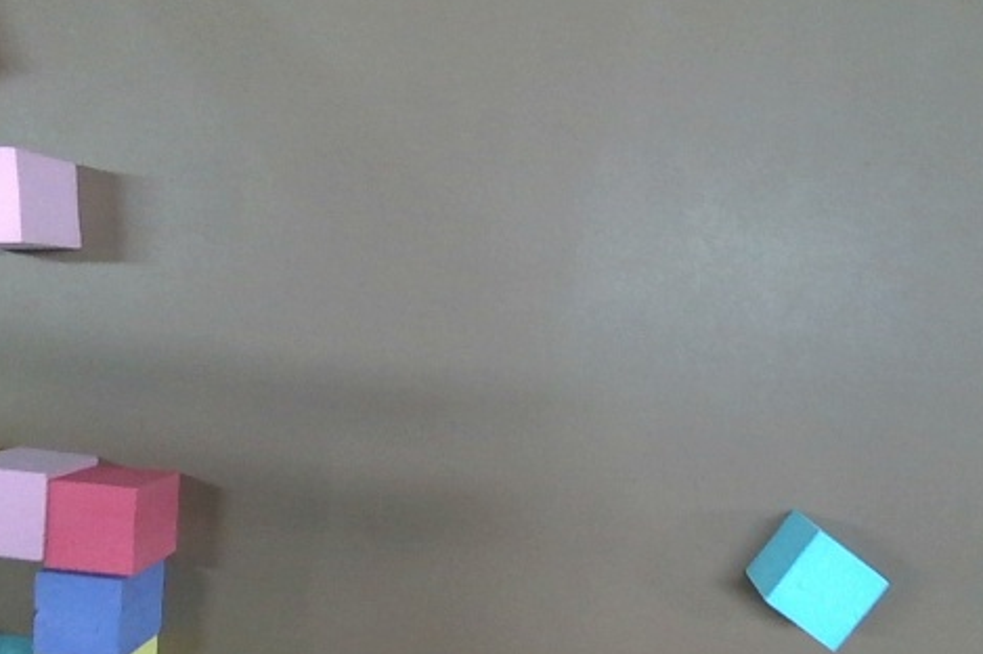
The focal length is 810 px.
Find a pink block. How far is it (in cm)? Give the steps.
Location: (1, 487)
Opposite edges: (16, 559), (29, 448)
Apparent span = sqrt((29 - 16)^2 + (559 - 448)^2) = 112 px
Physical span ≈ 8.0 cm
Depth = focal length * physical span / apparent span = 810 * 8.0 / 112 = 57.9 cm
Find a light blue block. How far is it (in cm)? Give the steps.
Location: (805, 575)
Opposite edges: (768, 544), (862, 618)
Apparent span = sqrt((862 - 768)^2 + (618 - 544)^2) = 120 px
Physical span ≈ 7.7 cm
Depth = focal length * physical span / apparent span = 810 * 7.7 / 120 = 52.0 cm
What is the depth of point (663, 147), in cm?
56.0
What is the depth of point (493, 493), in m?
0.585
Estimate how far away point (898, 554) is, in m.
0.584
